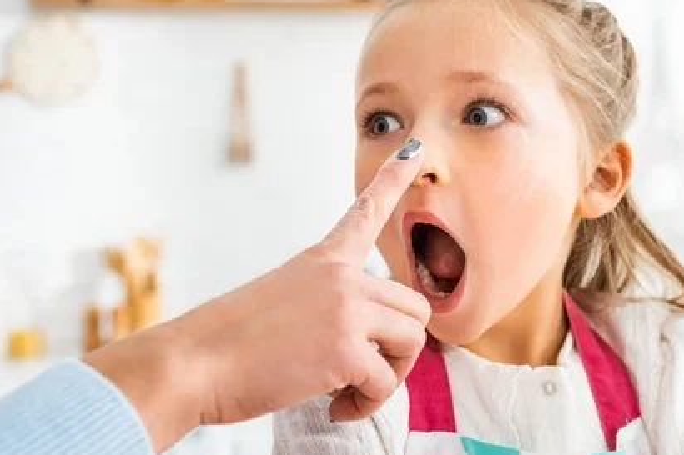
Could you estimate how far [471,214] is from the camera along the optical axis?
83cm

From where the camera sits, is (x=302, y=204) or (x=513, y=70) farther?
(x=302, y=204)

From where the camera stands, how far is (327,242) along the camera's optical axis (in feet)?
1.83

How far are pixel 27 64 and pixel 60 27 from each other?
15cm

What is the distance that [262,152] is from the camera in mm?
3064

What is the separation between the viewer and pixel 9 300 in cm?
304

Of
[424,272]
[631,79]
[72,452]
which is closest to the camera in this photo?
[72,452]

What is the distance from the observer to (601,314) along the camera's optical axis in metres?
1.02

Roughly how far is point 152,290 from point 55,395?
2444 mm

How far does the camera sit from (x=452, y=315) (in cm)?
83

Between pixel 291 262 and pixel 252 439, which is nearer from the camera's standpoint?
pixel 291 262

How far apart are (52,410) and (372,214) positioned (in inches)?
8.2

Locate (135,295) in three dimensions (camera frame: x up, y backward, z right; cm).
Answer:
(-19, -286, -58)

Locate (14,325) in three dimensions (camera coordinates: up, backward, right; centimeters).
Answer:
(-29, -305, -98)

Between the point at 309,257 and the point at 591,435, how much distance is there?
0.45 metres

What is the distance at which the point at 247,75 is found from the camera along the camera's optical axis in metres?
3.05

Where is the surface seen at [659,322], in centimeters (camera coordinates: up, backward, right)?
(-9, -96, 30)

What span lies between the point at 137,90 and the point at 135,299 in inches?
24.8

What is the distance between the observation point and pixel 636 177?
3.13 metres

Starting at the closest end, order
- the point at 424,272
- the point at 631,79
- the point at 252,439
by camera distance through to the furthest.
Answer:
the point at 424,272 < the point at 631,79 < the point at 252,439

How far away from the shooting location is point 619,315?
982mm

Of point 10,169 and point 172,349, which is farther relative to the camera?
point 10,169

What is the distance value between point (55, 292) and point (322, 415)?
7.73ft
